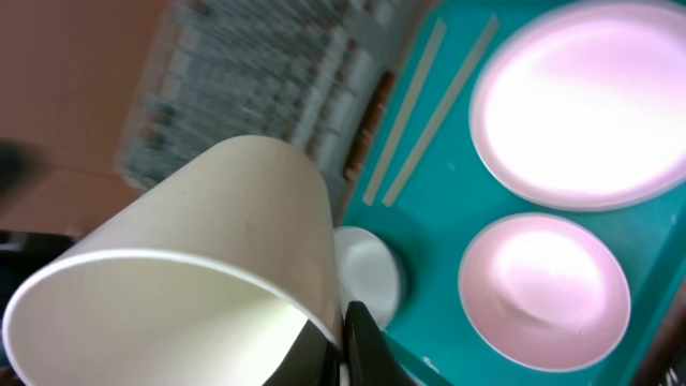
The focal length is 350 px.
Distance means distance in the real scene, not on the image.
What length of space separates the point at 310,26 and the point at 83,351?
0.53m

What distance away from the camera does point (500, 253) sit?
316 millimetres

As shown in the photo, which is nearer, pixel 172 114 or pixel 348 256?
pixel 348 256

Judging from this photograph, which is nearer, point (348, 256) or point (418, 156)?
point (418, 156)

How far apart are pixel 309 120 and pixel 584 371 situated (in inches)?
13.61

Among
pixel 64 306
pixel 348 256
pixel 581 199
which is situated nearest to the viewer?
pixel 64 306

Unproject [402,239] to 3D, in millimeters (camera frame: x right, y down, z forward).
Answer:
(73, 56, 406)

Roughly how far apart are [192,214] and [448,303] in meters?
0.34

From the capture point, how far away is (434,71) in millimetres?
414

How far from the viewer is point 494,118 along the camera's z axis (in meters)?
0.35

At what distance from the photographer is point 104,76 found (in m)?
0.72

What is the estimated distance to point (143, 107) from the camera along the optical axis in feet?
2.36

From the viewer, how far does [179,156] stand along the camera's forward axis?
2.395ft

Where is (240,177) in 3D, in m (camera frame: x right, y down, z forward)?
(-0.030, -0.004, 0.104)

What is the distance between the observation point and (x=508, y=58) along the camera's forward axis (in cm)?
34.8

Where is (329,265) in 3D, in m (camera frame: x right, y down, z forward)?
(-0.003, 0.020, 0.096)

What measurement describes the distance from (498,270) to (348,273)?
0.18m

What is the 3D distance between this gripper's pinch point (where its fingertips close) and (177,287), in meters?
0.06

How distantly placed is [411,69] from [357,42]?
0.255ft

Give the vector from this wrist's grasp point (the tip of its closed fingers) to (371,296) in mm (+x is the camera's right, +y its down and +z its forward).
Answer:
(38, 91, 320)

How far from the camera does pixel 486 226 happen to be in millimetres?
352

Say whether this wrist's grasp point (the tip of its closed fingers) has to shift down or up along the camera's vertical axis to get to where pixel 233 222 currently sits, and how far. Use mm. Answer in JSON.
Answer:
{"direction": "up", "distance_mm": 28}

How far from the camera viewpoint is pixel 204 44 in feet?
2.40

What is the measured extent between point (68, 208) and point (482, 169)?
84.6cm

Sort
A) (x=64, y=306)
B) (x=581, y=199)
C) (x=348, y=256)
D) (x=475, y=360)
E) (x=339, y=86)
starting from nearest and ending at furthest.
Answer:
(x=64, y=306) < (x=581, y=199) < (x=475, y=360) < (x=339, y=86) < (x=348, y=256)

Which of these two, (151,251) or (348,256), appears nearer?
(151,251)

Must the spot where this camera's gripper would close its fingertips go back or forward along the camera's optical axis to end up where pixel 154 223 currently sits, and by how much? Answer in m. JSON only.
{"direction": "back", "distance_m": 0.018}
